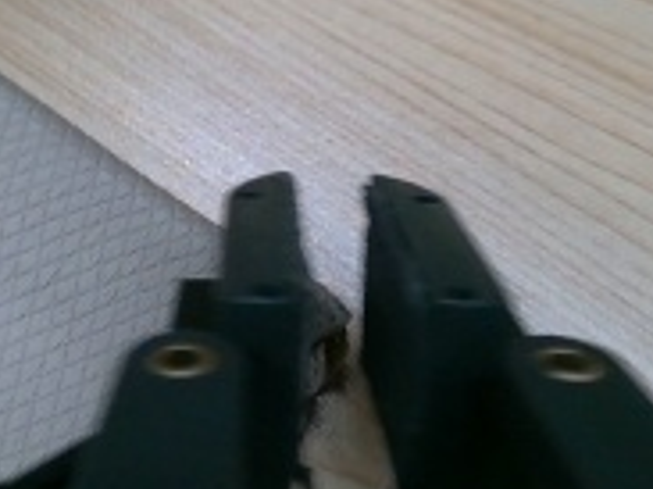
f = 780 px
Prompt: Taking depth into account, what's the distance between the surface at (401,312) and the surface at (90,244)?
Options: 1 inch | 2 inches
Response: 2 inches

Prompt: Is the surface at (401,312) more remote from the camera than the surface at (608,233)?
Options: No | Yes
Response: No

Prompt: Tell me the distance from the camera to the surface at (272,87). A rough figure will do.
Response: 5 inches

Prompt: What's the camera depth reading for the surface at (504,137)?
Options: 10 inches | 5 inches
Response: 5 inches

